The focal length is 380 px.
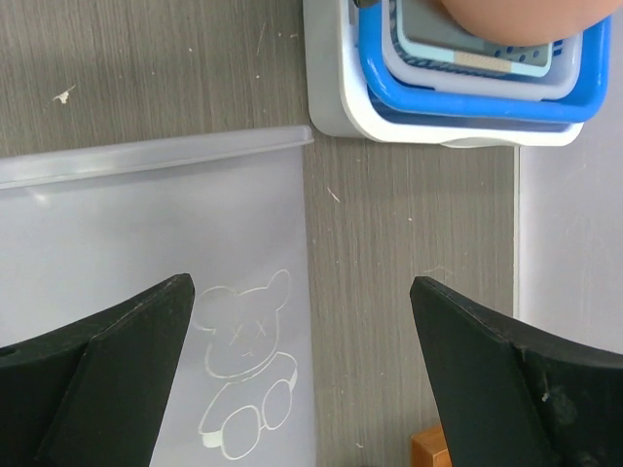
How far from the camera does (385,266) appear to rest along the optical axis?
0.51 m

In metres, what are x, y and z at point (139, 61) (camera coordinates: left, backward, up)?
(0.161, -0.367, 0.171)

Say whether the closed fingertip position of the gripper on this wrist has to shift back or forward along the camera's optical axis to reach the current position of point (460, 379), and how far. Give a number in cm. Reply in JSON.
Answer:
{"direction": "back", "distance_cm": 4.6}

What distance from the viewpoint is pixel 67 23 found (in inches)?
13.38

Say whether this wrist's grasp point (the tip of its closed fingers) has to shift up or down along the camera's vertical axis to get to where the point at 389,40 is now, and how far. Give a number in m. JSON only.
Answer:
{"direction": "up", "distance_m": 0.171}

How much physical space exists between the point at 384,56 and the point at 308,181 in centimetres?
18.7

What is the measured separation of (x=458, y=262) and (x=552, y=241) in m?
0.16

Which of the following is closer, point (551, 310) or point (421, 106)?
point (421, 106)

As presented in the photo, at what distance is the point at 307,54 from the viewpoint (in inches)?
16.44

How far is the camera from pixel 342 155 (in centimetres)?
47.0

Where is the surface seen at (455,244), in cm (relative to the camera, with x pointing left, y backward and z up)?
(-21.9, -56.3, -1.0)

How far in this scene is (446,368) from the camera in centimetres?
11.3

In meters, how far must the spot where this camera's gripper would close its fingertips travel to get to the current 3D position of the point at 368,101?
0.21

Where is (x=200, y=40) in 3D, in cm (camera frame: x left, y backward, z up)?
(10.9, -38.9, 20.2)

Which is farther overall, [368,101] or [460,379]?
[368,101]

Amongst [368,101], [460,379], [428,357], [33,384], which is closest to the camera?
[33,384]

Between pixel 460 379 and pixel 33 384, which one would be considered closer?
pixel 33 384

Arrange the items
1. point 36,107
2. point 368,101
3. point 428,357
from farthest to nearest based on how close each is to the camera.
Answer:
point 36,107
point 368,101
point 428,357

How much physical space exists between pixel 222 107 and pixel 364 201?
0.21 m

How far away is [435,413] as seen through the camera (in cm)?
57.7

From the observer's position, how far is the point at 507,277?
0.62 m

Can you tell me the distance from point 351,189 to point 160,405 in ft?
1.29

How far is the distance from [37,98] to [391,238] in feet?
1.36

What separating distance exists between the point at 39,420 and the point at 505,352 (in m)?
0.09

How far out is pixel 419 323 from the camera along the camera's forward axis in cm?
14.2

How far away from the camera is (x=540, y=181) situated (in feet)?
1.97

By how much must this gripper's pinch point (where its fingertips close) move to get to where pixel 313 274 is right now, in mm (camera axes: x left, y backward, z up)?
(-11, -319, -27)
